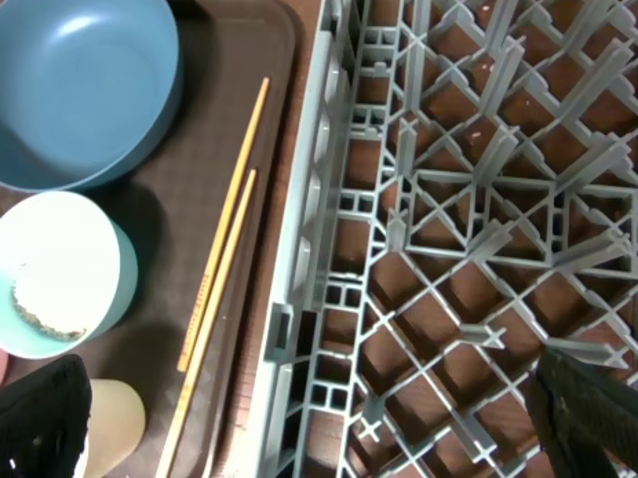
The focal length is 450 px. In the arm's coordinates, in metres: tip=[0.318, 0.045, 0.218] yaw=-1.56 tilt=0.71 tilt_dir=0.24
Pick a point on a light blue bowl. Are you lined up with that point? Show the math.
Light blue bowl: at (55, 229)
Going straight down, the gripper lands at: (364, 360)
Offset right in the image ≈ -0.243 m
Offset up in the image ≈ 0.097 m
Image right, in the arm's axes = (cos(yaw), sin(yaw)) = (cos(-1.56), sin(-1.56)) = (0.011, -1.000)
Image up, in the arm's axes = (-sin(yaw), cos(yaw)) = (1.000, 0.011)
Move = offset right · image right + offset up · image up = -0.243 · (0.011, -1.000) + 0.097 · (1.000, 0.011) = (0.094, 0.244) m
Target = tip + move = (0.318, 0.045) + (0.094, 0.244) = (0.412, 0.289) m
Length of the move = √(0.094² + 0.244²) = 0.261 m
Lined up (within 0.02 m)? 0.261 ≥ 0.02, so no
